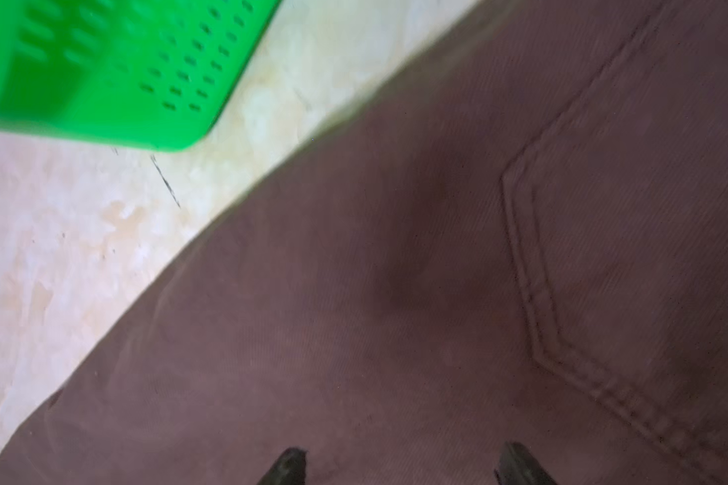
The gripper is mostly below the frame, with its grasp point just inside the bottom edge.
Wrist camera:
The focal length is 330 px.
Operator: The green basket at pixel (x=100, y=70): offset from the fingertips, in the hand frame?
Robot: 0.117 metres left, 0.100 metres up and 0.087 metres forward in the hand's frame.
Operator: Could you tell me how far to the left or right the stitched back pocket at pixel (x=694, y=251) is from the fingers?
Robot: Around 0.093 metres right.
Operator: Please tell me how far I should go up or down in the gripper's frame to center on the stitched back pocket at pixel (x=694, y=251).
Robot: For the arm to point straight at the stitched back pocket at pixel (x=694, y=251), its up/down shift in the end effector's frame is 0.050 metres up.
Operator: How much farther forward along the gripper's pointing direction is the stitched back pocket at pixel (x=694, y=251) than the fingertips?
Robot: About 0.037 metres along the axis.
